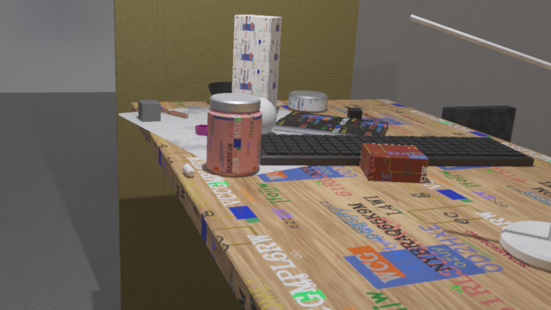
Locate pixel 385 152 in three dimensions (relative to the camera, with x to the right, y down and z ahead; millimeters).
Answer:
(153, -4, 777)

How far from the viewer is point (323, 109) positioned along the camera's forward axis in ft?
3.932

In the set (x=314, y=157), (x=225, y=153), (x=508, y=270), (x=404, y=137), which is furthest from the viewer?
(x=404, y=137)

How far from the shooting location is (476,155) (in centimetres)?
86.8

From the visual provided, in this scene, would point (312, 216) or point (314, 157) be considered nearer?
point (312, 216)

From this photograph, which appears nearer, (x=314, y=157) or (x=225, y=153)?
(x=225, y=153)

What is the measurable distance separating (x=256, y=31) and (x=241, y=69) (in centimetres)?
7.5

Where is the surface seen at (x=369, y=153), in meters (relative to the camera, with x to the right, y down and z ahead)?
(0.129, -0.002, 0.766)

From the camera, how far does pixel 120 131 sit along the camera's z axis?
1.410 meters

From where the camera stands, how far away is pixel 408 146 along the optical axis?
0.814 m

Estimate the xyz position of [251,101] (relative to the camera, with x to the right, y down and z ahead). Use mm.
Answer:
(-32, -69, 729)

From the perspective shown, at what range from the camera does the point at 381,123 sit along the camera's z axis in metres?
1.071

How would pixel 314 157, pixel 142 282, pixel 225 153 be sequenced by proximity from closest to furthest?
pixel 225 153 → pixel 314 157 → pixel 142 282

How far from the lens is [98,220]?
93.36 inches

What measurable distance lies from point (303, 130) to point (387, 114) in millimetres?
301

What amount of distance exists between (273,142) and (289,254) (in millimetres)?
353

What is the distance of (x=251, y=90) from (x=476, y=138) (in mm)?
411

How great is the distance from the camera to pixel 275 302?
1.471 ft

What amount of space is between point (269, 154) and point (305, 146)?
7.4 cm

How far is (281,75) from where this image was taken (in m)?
1.523

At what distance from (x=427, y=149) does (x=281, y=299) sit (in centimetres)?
50.0

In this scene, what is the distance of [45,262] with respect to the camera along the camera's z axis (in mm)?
1992

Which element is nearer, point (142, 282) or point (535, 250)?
point (535, 250)
